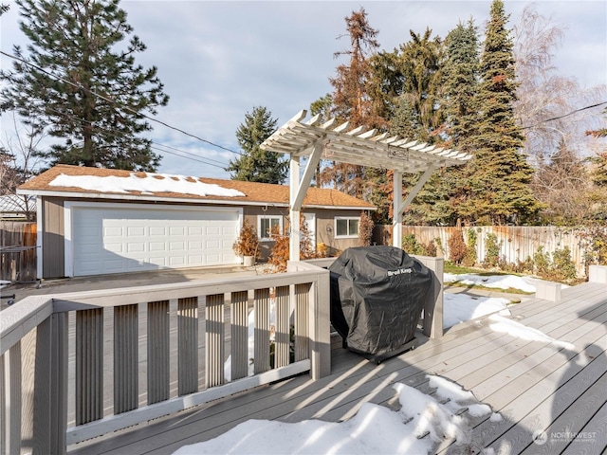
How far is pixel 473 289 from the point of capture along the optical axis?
245 inches

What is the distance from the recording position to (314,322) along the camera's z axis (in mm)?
2270

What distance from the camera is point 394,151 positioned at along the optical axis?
3.81 m

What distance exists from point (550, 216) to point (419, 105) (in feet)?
28.2

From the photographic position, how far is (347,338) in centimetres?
253

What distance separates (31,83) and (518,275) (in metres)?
19.7

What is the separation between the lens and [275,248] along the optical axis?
6.65m

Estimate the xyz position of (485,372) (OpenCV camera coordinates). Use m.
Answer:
(1.60, 1.27, 2.41)

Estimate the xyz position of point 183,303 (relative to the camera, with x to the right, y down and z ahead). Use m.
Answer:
(-0.77, 0.49, 1.75)

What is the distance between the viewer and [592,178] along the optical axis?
25.5 ft

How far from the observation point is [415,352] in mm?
2799

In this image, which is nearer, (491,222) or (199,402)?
(199,402)

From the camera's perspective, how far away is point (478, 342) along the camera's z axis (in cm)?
302

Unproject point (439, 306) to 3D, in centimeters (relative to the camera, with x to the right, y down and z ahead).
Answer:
(154, 90, 309)

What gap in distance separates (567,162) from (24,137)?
2420 centimetres

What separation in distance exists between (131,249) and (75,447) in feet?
25.5

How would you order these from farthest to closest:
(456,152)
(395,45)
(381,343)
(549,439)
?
(395,45)
(456,152)
(381,343)
(549,439)

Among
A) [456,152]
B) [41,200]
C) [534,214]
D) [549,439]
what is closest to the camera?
[549,439]

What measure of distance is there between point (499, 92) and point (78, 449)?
583 inches

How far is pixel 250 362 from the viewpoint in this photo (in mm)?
2604

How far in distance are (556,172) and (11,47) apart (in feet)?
78.5

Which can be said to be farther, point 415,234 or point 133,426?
point 415,234

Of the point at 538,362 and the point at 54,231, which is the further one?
the point at 54,231
